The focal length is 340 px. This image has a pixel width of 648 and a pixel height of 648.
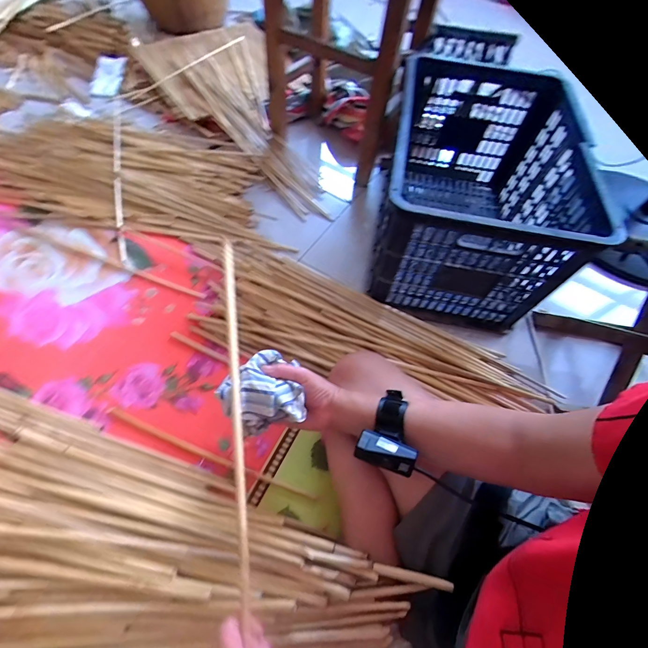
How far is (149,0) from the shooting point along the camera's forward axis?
1252 millimetres

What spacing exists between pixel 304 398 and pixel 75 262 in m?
0.634

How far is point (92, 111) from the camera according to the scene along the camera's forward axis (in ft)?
3.405

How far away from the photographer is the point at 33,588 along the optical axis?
0.424 m

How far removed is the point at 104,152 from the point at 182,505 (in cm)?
88.1

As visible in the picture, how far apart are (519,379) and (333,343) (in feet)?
1.177

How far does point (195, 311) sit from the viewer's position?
2.181 feet

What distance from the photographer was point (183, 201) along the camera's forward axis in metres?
0.820

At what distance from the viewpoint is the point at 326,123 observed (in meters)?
1.031

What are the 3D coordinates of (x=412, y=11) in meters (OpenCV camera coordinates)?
(0.196, -0.688, 0.743)

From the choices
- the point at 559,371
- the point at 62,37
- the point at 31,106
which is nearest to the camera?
the point at 559,371

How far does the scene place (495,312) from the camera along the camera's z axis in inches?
26.23

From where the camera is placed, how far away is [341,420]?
45.1 centimetres

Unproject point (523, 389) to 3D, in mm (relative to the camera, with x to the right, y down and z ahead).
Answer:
(363, 119, 612)

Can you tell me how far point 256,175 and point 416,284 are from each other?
53.2cm

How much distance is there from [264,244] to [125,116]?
2.189 ft

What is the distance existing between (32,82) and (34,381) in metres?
1.111

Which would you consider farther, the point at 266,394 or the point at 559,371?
the point at 559,371

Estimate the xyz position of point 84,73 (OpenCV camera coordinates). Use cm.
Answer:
(-82.6, -86.4, 116.1)

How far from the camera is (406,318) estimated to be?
0.683 metres

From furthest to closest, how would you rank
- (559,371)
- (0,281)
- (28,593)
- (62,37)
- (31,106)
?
(62,37)
(31,106)
(559,371)
(0,281)
(28,593)

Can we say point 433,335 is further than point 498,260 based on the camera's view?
Yes

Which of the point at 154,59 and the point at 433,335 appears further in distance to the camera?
the point at 154,59
